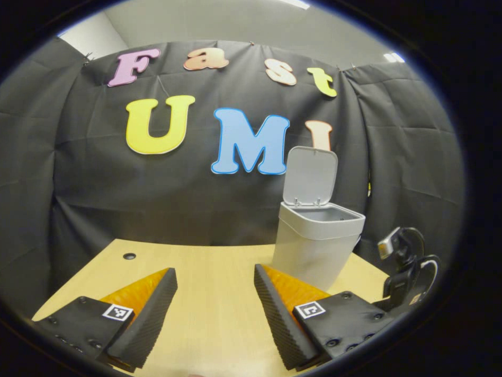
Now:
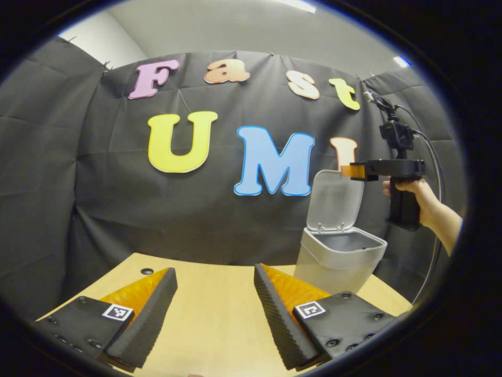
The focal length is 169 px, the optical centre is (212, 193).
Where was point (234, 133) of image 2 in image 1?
[211, 115]
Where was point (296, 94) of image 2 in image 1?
[273, 80]
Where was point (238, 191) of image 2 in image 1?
[215, 170]
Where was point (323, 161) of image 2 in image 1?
[298, 142]
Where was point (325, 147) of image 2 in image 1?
[300, 129]
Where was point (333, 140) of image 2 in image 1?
[308, 123]
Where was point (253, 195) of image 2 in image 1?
[230, 173]
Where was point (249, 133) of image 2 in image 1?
[225, 115]
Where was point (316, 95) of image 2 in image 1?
[293, 81]
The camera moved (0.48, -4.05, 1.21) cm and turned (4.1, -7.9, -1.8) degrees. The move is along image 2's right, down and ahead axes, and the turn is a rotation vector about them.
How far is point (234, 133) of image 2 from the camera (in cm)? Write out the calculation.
In image 1: (211, 115)
Lens distortion: too large to triangulate
Depth ≈ 57.9 cm
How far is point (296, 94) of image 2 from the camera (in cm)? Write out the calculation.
In image 1: (273, 80)
Lens distortion: too large to triangulate
Depth ≈ 52.6 cm
